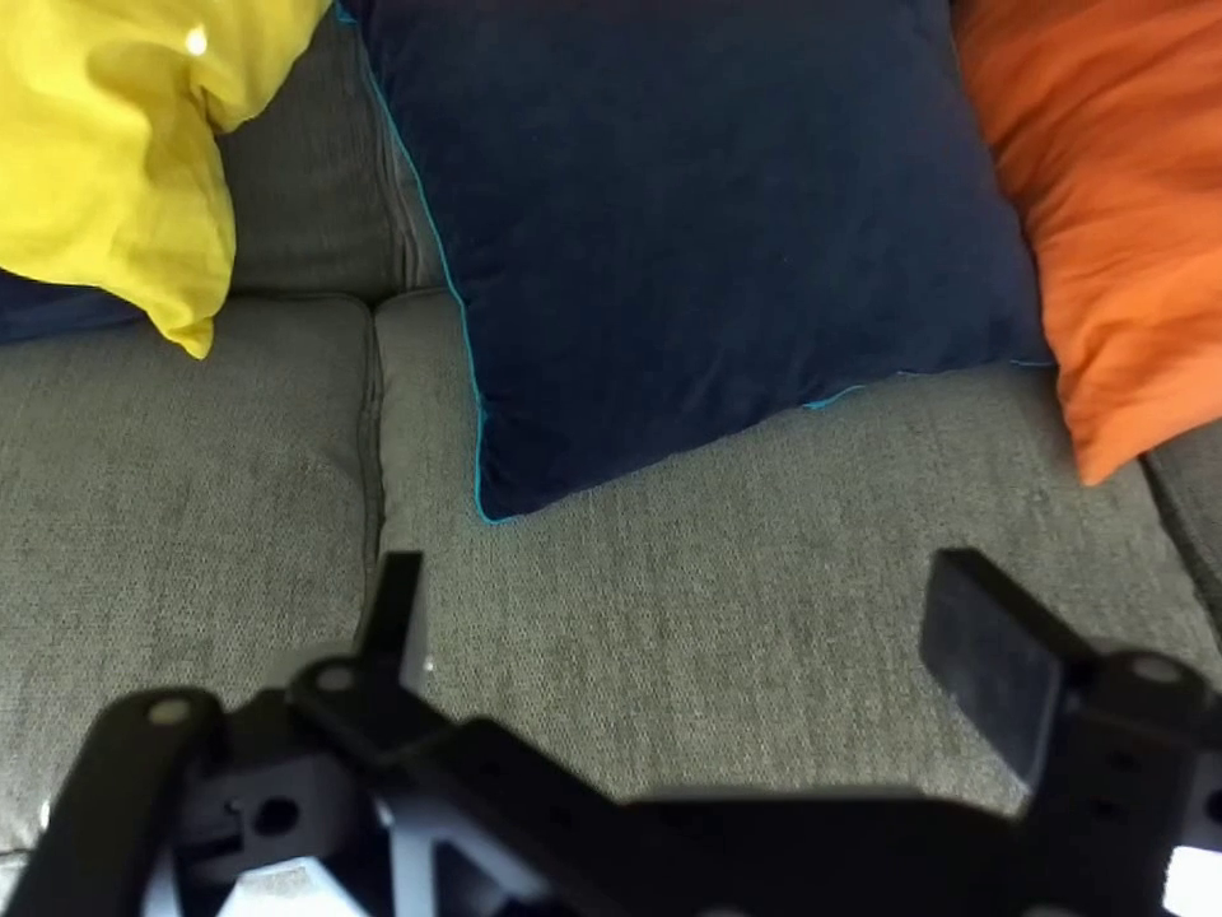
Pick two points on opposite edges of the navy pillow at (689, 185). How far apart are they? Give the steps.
Physical span ≈ 35.6 cm
Edges: (443, 253), (969, 110)
Span in the image = √((969 - 443)² + (253 - 110)²) = 545 px
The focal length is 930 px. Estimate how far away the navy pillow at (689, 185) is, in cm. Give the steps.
Distance = focal length × physical span / span in the image = 930 × 35.6 / 545 = 60.7 cm
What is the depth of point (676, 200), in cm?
58.4
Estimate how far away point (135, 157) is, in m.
0.561
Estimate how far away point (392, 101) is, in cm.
65.4
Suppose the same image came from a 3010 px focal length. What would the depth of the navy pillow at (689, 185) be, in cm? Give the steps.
Distance = focal length × physical span / span in the image = 3010 × 35.6 / 545 = 196.6 cm
